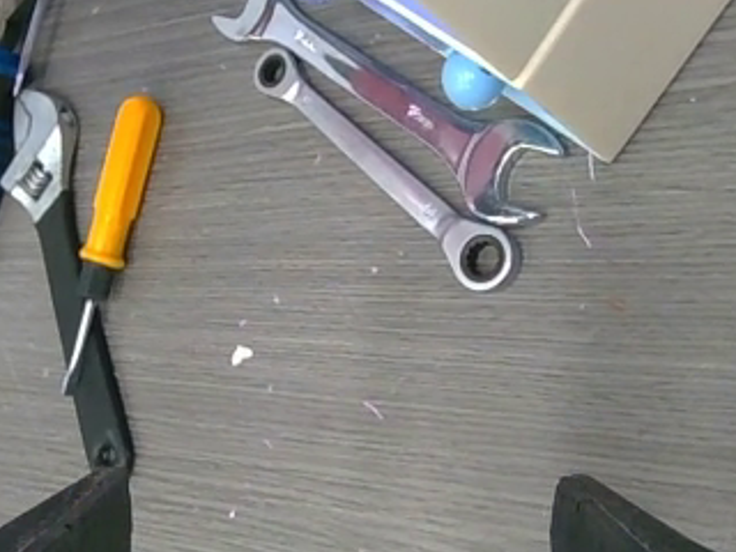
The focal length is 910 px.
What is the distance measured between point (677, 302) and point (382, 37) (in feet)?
0.48

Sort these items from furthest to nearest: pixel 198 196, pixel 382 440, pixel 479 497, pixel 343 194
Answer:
pixel 198 196, pixel 343 194, pixel 382 440, pixel 479 497

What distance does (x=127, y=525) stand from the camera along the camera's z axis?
0.476ft

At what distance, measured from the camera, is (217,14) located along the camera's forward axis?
15.26 inches

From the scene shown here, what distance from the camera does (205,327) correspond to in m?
0.37

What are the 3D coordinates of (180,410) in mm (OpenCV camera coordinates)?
(-78, 56, 371)

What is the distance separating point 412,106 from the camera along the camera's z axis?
33.1 cm

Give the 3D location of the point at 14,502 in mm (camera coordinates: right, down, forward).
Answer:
(-168, 108, 417)

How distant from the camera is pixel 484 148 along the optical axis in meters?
0.31

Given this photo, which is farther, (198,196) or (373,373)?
(198,196)

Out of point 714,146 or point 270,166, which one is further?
point 270,166

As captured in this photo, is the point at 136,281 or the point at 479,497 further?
the point at 136,281

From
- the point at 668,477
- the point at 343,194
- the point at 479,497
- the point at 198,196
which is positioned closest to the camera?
the point at 668,477

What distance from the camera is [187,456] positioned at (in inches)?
14.40

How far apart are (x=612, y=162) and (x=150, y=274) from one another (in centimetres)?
20.0

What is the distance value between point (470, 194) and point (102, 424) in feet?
0.62

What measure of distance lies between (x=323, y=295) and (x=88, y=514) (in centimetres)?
22.2

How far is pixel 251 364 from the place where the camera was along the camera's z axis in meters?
0.35

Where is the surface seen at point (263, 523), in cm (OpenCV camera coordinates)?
(-4.1, 9.6, 34.2)

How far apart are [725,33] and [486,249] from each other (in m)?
0.10

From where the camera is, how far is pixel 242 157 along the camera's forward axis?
1.219ft

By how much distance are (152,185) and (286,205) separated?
74mm

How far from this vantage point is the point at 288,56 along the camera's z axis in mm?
360
